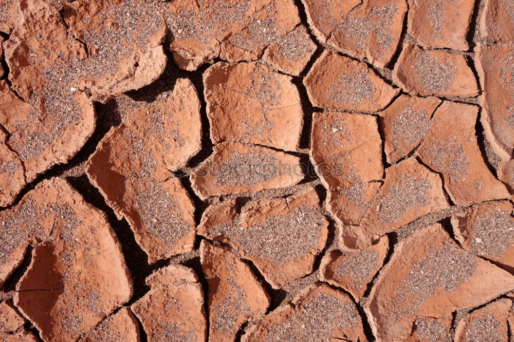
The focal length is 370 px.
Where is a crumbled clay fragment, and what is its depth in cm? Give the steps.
Location: (151, 173)
Opposite edges: (149, 261), (177, 80)
Size in the image = sqrt((177 - 149)^2 + (261 - 80)^2) = 183 px
Real size ≈ 16.5 cm
Depth = focal length * real size / size in the image = 370 * 16.5 / 183 = 33.4 cm
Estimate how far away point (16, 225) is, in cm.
33.6
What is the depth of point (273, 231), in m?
0.35
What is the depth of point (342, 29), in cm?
34.9
